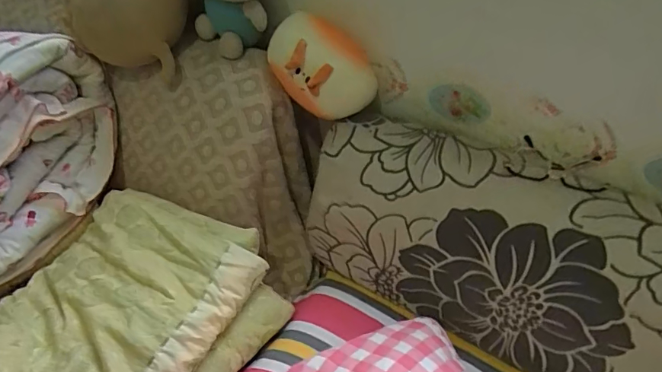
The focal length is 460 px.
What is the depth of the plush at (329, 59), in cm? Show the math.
Edge pixels: (276, 28), (367, 106)
Actual size ≈ 20.3 cm
Apparent size = √((367 - 276)² + (106 - 28)²) = 120 px
Depth = focal length · actual size / apparent size = 460 · 20.3 / 120 = 77.8 cm
